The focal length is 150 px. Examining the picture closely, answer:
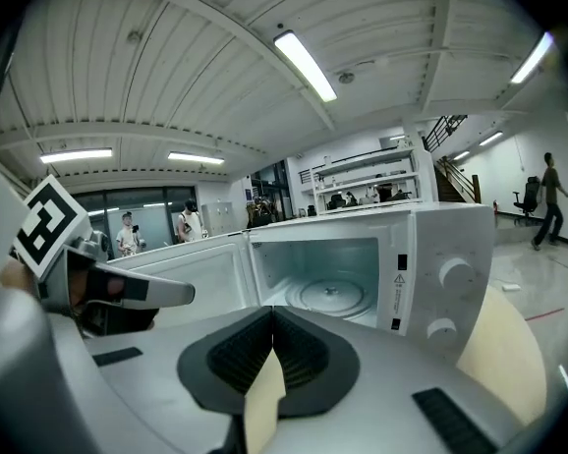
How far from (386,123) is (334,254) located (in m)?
3.465

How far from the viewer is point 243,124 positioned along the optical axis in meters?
2.362

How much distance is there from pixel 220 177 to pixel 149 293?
15.920 feet

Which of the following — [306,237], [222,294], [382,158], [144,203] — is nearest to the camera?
[306,237]

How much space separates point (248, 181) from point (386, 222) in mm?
5128

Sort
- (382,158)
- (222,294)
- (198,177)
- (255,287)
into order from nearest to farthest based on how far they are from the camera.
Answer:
(222,294)
(255,287)
(382,158)
(198,177)

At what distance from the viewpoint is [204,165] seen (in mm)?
3441

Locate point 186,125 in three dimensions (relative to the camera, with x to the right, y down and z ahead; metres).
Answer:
(-1.609, -1.732, 1.907)

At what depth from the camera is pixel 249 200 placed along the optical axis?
15.850ft

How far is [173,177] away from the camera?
10.528ft

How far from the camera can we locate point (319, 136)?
307.3cm

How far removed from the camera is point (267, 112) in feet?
7.154

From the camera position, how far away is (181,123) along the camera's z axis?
5.942 ft

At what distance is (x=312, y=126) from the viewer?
2.824 meters

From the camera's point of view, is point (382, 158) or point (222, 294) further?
point (382, 158)

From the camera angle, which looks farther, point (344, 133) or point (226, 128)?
point (344, 133)

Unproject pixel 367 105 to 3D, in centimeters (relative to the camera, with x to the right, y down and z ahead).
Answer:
(160.8, -230.1, 218.9)

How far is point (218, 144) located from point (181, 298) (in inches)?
129.34

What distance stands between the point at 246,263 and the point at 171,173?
13.993 feet

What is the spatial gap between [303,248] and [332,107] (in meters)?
2.960

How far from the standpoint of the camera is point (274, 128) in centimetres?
271.4

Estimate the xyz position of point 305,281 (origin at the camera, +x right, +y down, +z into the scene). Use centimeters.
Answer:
(7.3, 18.5, 48.4)

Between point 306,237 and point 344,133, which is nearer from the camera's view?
point 306,237
